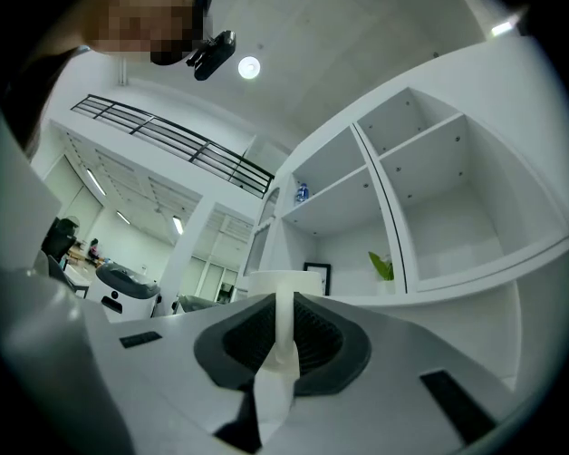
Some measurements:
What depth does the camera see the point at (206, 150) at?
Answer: The camera is 2.280 m from the point at (206, 150).
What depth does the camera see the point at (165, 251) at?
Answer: The camera is 4.720 m from the point at (165, 251).
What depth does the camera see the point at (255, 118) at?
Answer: The camera is 2.918 m from the point at (255, 118).
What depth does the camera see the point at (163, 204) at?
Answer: The camera is 2.719 m from the point at (163, 204).
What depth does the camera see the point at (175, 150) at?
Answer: The camera is 2.015 m from the point at (175, 150).
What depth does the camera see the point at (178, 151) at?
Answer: The camera is 2.046 m from the point at (178, 151).
